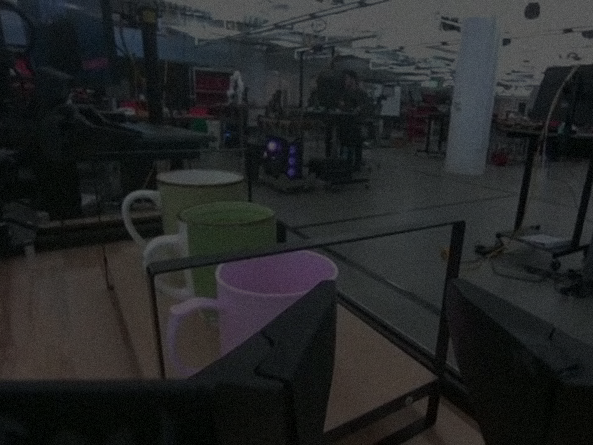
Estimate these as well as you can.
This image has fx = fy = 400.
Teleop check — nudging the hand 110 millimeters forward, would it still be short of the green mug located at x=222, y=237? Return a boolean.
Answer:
true
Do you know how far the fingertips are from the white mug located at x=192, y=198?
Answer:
364 millimeters
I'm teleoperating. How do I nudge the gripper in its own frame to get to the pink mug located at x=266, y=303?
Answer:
left by 65 millimeters, then down by 79 millimeters, then forward by 123 millimeters
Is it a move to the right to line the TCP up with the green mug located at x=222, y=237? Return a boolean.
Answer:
false
